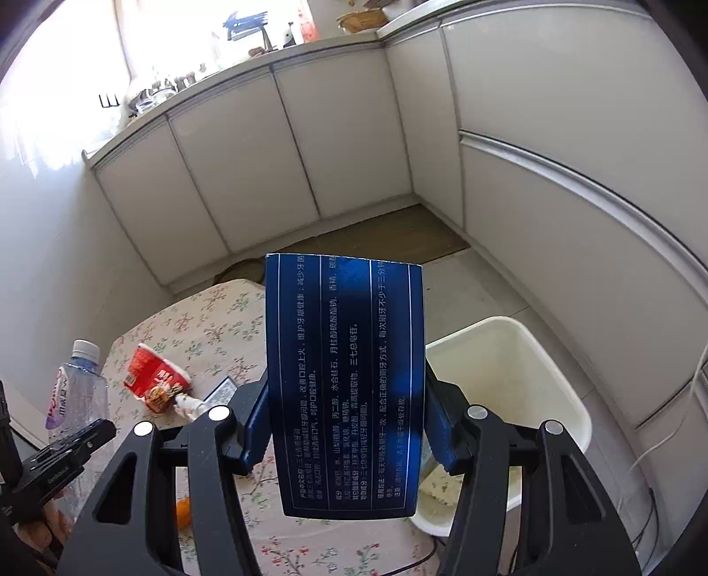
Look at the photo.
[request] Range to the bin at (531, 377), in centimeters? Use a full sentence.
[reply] Along the camera's viewing axis, the bin at (531, 377) is 29.8 cm out.
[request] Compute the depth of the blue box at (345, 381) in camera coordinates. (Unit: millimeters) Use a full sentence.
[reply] In camera coordinates, the blue box at (345, 381) has a depth of 89 mm.
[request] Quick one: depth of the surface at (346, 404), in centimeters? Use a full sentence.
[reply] The surface at (346, 404) is at a depth of 8.9 cm.
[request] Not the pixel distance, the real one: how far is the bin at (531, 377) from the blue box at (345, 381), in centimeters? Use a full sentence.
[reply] The segment joining the bin at (531, 377) and the blue box at (345, 381) has a length of 33.6 cm.
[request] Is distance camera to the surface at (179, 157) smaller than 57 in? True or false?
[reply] True.
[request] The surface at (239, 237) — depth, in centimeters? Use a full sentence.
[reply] From where the picture was taken, the surface at (239, 237) is about 102.7 cm away.
